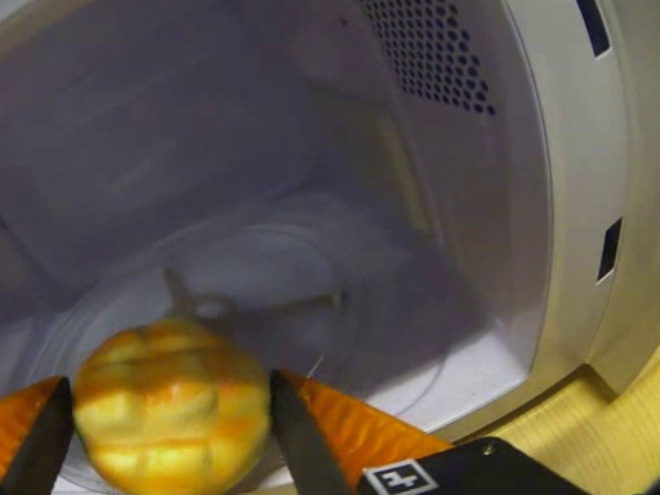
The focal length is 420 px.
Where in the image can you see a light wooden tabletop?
[633,431]

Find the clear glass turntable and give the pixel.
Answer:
(364, 302)

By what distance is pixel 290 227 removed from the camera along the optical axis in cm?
27.4

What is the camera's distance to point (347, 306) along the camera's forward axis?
0.698 ft

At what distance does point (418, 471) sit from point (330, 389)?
5.8cm

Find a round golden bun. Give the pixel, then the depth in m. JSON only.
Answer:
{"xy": [172, 409], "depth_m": 0.108}

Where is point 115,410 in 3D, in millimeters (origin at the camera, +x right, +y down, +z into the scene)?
(-57, 57, 104)

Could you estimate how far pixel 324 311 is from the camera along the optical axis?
0.215 metres

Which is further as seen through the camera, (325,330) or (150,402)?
(325,330)

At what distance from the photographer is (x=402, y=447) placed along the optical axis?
0.101 m

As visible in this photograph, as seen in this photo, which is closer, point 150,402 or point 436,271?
point 150,402

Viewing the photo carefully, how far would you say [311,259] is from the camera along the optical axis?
0.807 feet

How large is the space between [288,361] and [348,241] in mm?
88

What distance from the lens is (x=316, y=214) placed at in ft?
0.908

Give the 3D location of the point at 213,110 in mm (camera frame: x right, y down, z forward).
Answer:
(-72, -103, 255)

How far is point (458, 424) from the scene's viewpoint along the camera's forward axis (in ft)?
0.491

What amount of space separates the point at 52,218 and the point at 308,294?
0.716 feet

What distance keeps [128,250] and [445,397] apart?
0.266m

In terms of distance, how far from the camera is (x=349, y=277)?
0.227 meters

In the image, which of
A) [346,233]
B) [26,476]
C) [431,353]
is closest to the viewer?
[26,476]
